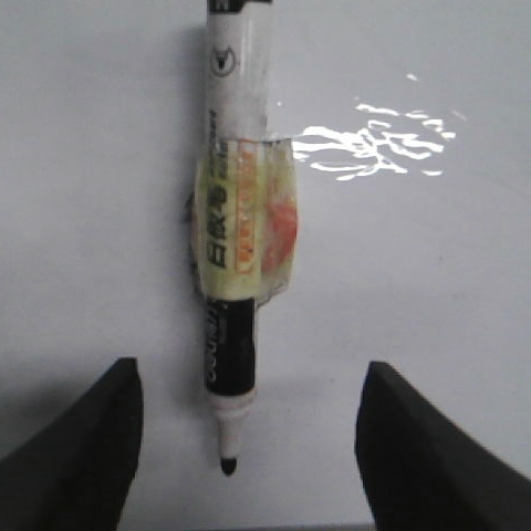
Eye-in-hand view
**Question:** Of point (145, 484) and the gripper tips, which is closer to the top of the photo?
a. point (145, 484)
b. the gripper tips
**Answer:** b

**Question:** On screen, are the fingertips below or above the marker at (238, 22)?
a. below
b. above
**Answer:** a

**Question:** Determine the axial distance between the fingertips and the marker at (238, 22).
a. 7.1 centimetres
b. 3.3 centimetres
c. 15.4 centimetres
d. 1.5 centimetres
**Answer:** b

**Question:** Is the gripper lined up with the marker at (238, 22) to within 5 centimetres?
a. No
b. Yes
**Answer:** a

